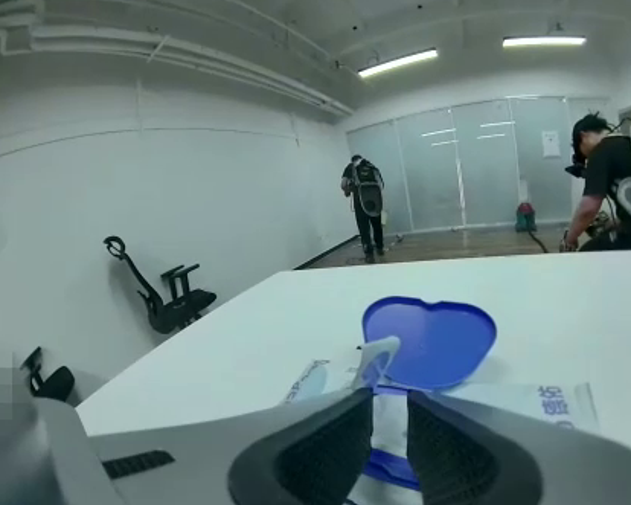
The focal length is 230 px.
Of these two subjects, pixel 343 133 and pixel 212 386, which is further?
pixel 343 133

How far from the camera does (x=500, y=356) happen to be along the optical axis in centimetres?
14.0

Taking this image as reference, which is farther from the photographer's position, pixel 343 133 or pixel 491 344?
pixel 343 133

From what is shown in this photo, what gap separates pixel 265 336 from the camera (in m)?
0.319

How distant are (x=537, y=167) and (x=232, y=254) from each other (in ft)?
15.859

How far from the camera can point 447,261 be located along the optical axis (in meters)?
0.391

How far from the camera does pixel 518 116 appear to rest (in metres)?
2.658

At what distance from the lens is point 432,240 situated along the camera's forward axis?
3.452 meters

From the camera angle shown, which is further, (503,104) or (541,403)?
(503,104)

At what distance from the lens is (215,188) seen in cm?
272.8

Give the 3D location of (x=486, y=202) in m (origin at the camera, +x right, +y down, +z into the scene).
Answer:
(2.961, -1.005, 3.338)

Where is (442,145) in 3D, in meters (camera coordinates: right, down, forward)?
(2.172, -2.027, 3.607)

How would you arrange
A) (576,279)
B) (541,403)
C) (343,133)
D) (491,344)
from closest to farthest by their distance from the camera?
1. (541,403)
2. (491,344)
3. (576,279)
4. (343,133)

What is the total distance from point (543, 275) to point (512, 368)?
0.212 m

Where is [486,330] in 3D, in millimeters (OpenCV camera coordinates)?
(122, 56, 129)

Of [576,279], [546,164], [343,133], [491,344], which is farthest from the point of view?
[343,133]

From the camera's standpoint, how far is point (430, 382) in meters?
0.122

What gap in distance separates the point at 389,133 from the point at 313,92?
5.501 ft

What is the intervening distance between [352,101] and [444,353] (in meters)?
5.377

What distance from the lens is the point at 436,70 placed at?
129.80 inches

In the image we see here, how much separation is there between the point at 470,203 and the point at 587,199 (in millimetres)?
3439

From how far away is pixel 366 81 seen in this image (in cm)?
412.5

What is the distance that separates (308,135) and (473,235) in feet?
10.886
